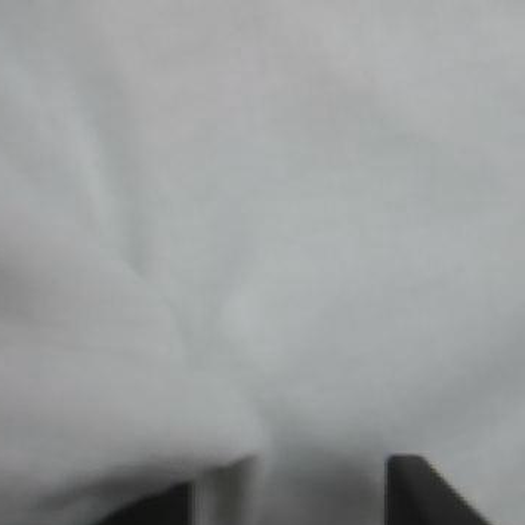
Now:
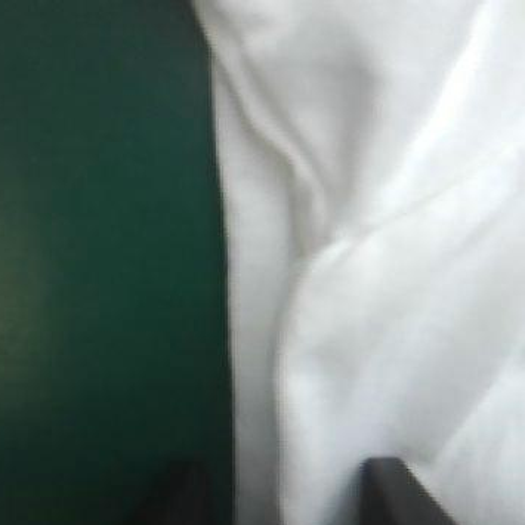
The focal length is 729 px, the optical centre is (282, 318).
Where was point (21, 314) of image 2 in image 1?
out of view
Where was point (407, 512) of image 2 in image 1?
on the gripper
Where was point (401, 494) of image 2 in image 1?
on the gripper
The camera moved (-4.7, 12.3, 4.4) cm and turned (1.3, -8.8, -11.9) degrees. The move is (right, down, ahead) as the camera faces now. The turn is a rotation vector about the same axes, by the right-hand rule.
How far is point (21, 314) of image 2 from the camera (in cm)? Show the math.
In image 1: out of view, so can't triangulate
Estimated depth ≈ 10.6 cm
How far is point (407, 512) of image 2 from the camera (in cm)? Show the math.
In image 1: it moves with the camera, so can't triangulate
Estimated depth ≈ 9.6 cm
